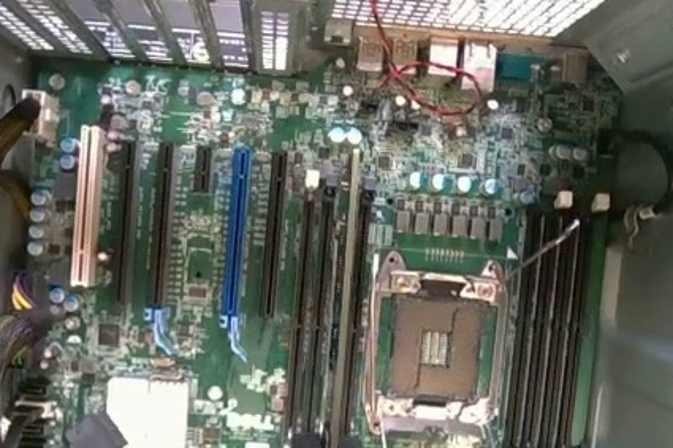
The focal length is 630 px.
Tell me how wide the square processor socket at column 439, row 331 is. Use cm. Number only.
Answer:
4.8
